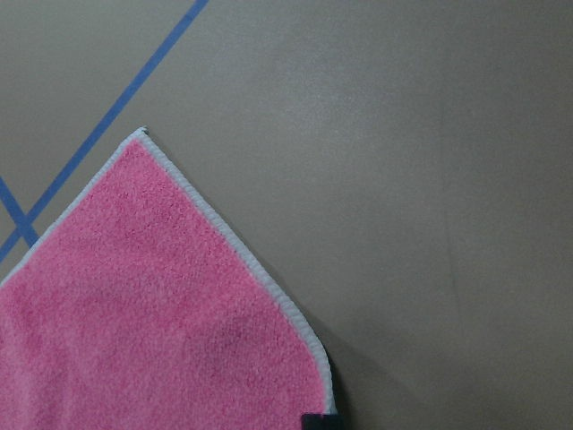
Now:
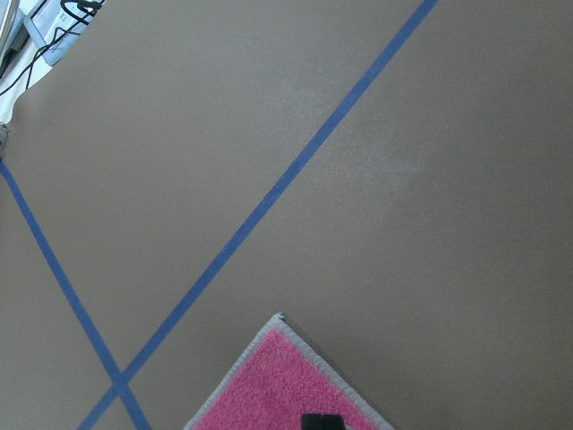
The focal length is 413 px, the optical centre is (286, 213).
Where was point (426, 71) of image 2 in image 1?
out of view
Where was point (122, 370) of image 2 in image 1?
[26, 212]
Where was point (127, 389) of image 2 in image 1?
[31, 229]
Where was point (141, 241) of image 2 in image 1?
[49, 88]
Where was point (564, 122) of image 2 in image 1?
out of view
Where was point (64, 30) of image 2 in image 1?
out of view
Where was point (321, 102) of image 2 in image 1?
out of view
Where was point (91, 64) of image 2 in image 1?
out of view
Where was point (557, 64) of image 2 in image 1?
out of view
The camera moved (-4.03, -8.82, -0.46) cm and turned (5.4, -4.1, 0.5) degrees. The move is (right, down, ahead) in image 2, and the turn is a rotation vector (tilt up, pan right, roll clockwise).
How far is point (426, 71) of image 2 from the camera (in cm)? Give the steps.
Match in image 1: out of view, so can't triangulate
Depth by eye ≈ 27.9 cm
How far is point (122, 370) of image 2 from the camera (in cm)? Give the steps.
Match in image 1: (26, 212)
Lens distortion: small
Corrected for the turn = (26, 212) rotated by (-5.4, 4.1, -0.5) degrees = (65, 252)
Disparity in y = 252 − 370 = -118 px
Pixels from centre = 252 − 213 = 39 px
Depth = (focal length × move down − pixels from centre × move ahead) / disparity = (413 × (-8.82) − 39 × (-0.46)) / (-118) = (-3642.66 − (-17.94)) / (-118) = -3624.72 / (-118) = 30.7 cm
